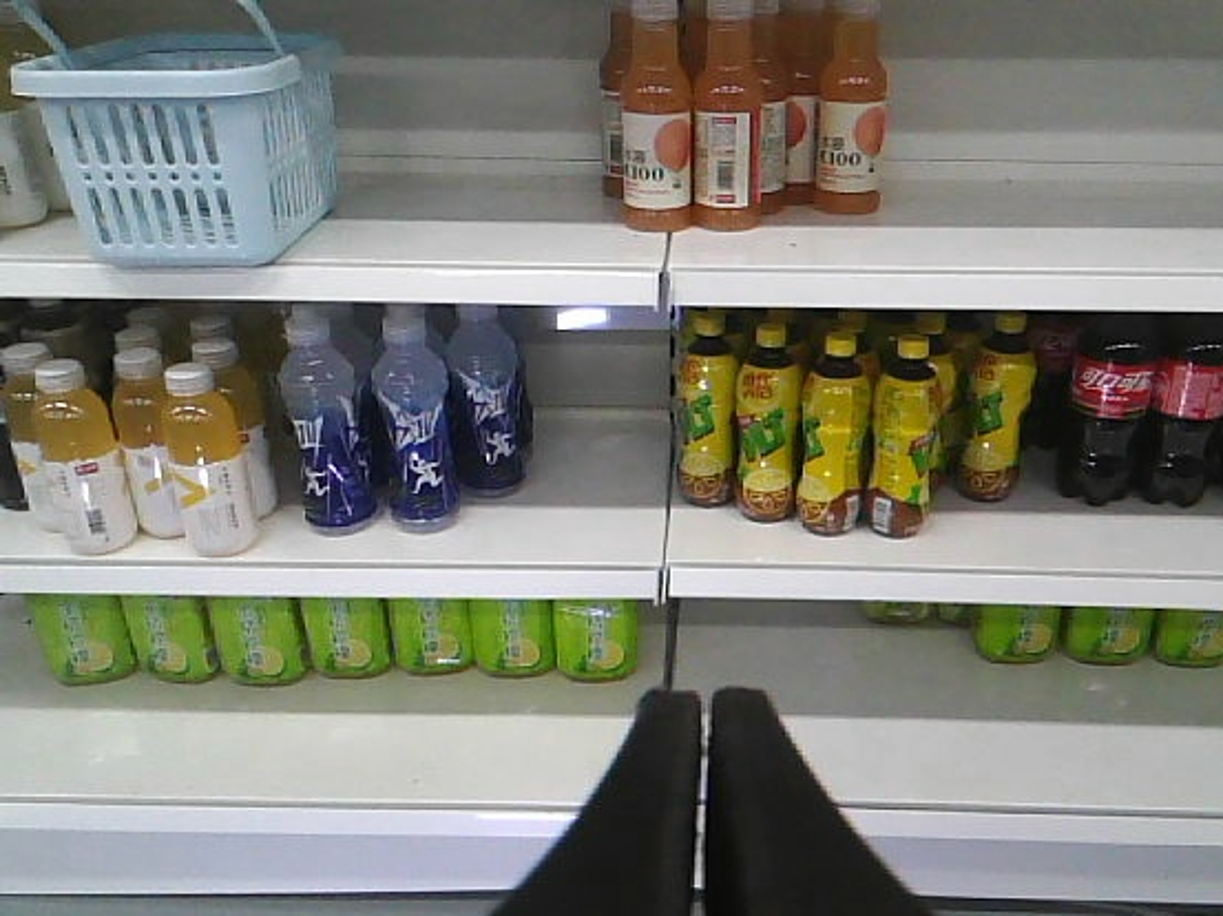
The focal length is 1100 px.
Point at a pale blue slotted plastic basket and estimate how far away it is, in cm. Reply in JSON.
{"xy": [193, 138], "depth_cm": 83.0}
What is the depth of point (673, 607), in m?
1.43
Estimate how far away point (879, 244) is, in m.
0.98
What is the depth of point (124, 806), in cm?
112.6
